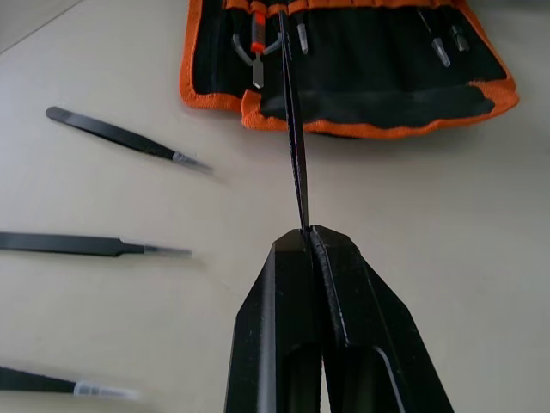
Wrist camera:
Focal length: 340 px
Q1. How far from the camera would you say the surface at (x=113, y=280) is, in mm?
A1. 150 mm

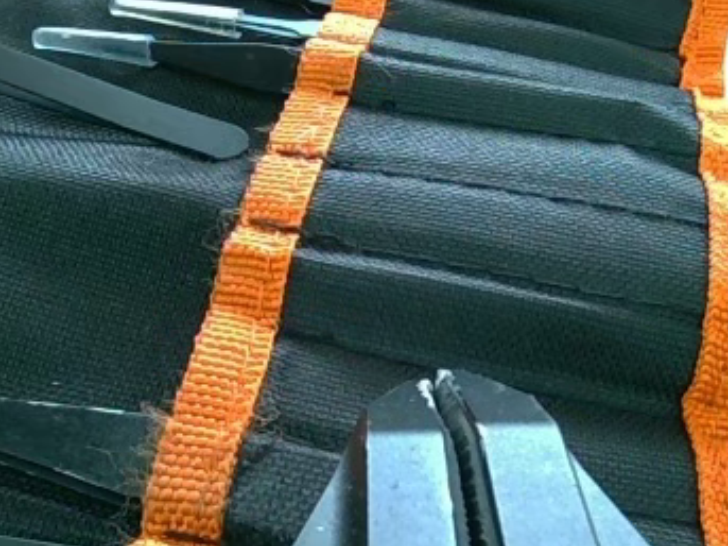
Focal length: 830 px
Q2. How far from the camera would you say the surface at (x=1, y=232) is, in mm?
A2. 119 mm

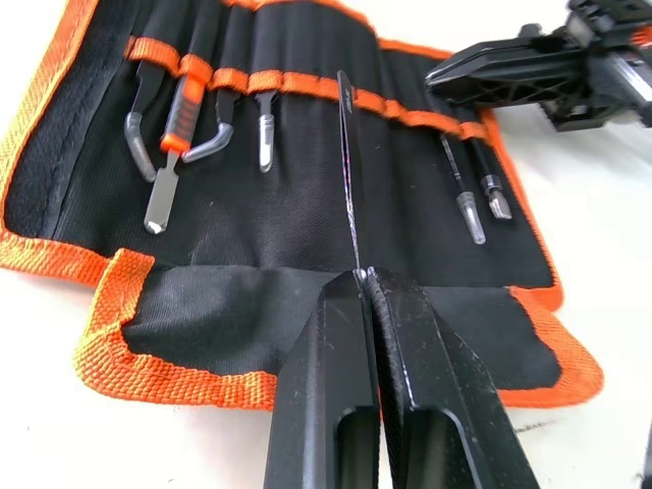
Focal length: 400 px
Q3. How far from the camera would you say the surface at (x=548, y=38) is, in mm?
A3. 196 mm

